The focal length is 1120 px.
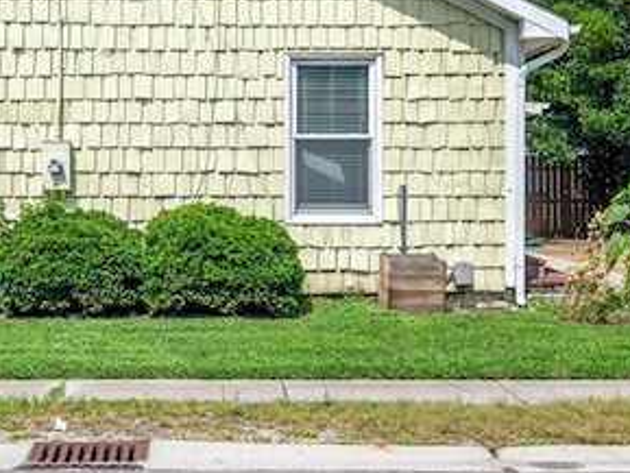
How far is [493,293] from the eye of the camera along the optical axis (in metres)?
11.6

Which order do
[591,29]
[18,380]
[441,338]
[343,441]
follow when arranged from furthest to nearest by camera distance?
[591,29]
[441,338]
[18,380]
[343,441]

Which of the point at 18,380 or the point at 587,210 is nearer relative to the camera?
the point at 18,380

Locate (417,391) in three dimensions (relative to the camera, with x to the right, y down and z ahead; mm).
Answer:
(678, 1034, 7637)

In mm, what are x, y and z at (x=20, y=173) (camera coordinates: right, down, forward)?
(-2936, -629, 10936)

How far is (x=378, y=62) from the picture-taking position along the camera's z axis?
11.3m

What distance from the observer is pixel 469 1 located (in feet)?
37.1

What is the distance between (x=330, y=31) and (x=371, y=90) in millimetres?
728

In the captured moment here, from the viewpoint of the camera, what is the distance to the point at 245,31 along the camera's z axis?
11.2 meters

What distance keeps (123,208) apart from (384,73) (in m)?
2.96

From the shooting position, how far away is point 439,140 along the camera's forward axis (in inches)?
449

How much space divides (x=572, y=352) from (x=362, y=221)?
3067 millimetres

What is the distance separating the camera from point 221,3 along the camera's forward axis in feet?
36.5

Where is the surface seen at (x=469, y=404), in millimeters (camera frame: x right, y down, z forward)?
(971, 1060, 7259)

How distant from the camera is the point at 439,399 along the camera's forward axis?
7362mm

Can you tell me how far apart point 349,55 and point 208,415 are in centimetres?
541

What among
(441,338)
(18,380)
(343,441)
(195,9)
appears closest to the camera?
(343,441)

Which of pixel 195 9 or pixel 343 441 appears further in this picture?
pixel 195 9

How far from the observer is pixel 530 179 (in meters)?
22.4

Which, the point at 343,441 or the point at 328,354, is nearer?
the point at 343,441

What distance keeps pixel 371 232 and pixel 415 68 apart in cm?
170

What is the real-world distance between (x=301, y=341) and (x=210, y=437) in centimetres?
275

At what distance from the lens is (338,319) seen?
10.2 metres
